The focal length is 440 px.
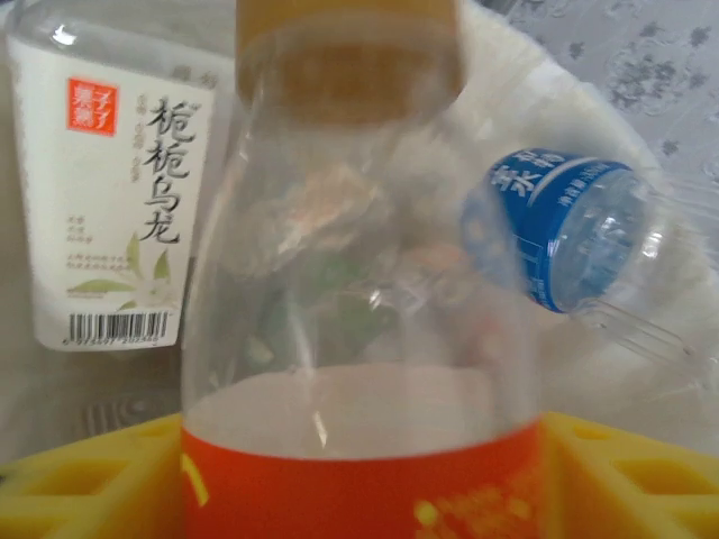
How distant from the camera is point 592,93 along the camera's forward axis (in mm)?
191

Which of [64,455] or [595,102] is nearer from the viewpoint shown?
[64,455]

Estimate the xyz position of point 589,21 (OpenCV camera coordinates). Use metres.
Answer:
(0.184, -0.204, 0.358)

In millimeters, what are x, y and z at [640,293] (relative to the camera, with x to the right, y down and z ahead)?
(121, 10, 191)

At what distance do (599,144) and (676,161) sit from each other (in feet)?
0.815

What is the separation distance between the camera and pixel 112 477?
65mm

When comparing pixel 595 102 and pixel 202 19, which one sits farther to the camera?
pixel 595 102

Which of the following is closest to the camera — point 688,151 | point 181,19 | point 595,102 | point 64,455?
point 64,455

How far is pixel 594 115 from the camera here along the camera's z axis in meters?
0.191

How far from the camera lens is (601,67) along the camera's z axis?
0.372 meters

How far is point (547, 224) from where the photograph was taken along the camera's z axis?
16.1 cm

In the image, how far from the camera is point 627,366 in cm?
19.2

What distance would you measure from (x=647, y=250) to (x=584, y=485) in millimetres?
155

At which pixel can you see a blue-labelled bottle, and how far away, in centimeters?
(567,230), 16.0 centimeters

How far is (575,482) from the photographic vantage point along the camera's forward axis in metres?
0.072

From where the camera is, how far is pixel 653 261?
18.7 centimetres

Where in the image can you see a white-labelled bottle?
(107, 191)

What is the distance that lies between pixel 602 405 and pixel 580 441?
14.6cm

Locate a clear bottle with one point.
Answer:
(357, 338)

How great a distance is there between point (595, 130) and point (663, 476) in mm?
165
